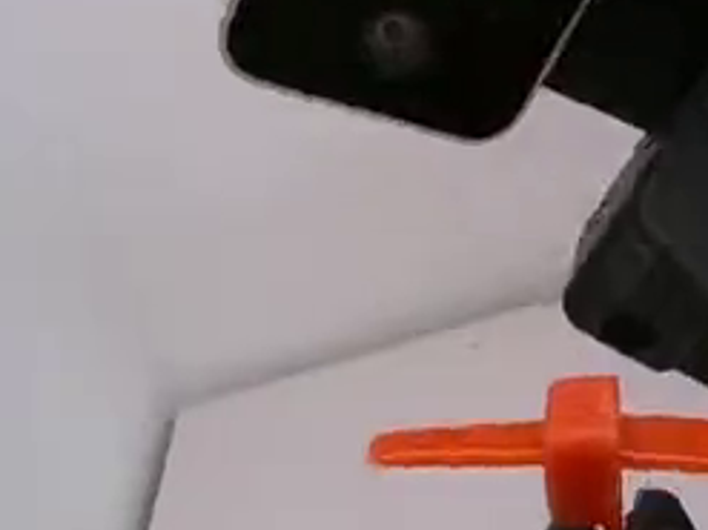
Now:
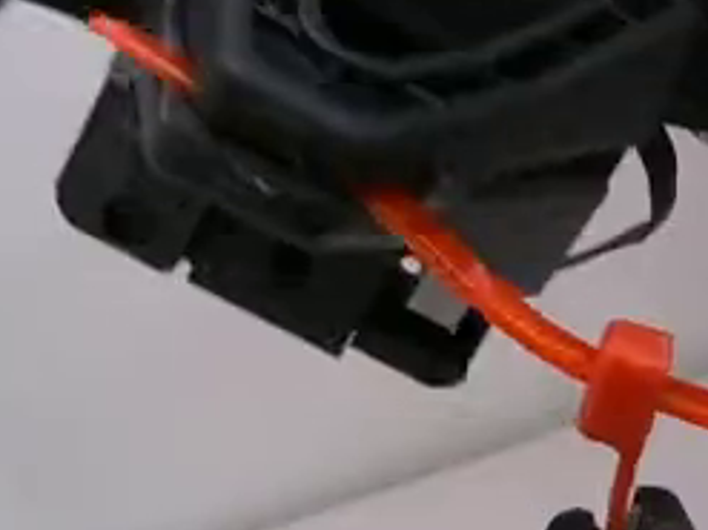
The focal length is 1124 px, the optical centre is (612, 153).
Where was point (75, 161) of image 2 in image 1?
moved
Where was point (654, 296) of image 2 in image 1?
hidden
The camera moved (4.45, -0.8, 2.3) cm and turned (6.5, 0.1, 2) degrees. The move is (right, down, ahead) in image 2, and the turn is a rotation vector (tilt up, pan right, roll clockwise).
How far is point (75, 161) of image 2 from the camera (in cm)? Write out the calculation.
In image 1: it moved, so can't triangulate
Depth ≈ 15.5 cm
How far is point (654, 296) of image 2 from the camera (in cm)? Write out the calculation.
In image 1: hidden, so can't triangulate
Depth ≈ 93.3 cm
